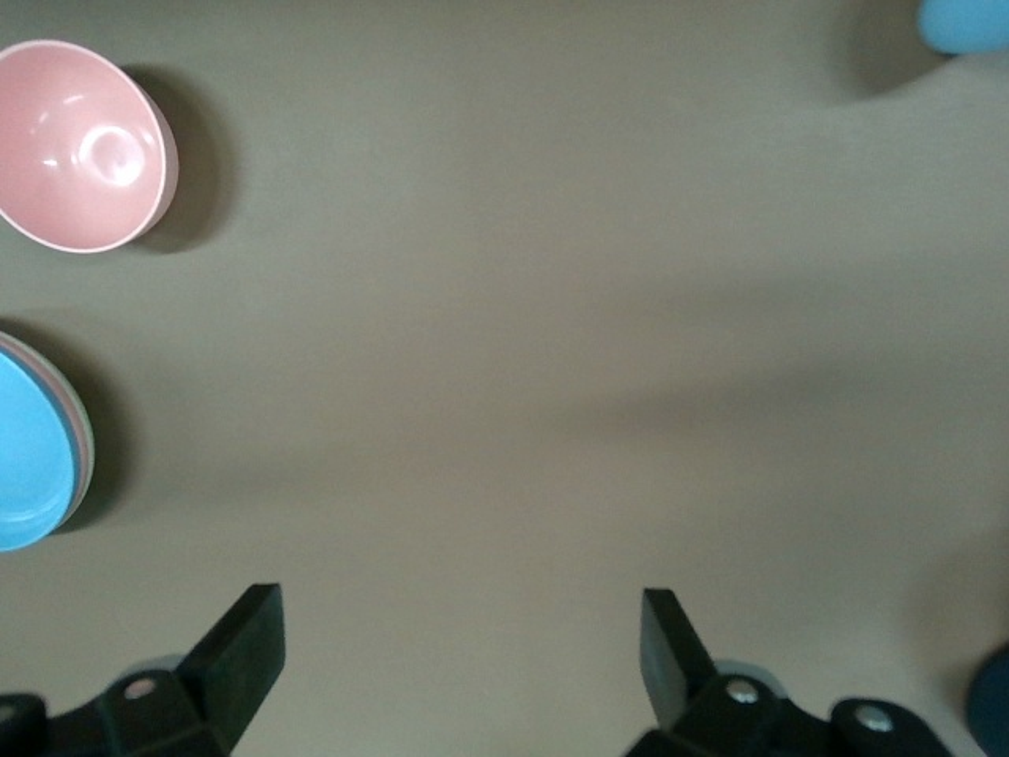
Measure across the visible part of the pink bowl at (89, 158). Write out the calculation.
Physical span ≈ 13.4 cm
Opposite edges: (89, 51), (89, 251)
Span in the image = 251 - 51 = 200 px
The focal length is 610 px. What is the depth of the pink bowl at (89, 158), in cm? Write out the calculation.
Depth = focal length · physical span / span in the image = 610 · 13.4 / 200 = 40.9 cm
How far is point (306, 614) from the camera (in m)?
0.566
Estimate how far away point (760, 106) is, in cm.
44.9
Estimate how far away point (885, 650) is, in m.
0.572
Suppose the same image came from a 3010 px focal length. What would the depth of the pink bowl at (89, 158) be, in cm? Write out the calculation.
Depth = focal length · physical span / span in the image = 3010 · 13.4 / 200 = 201.7 cm
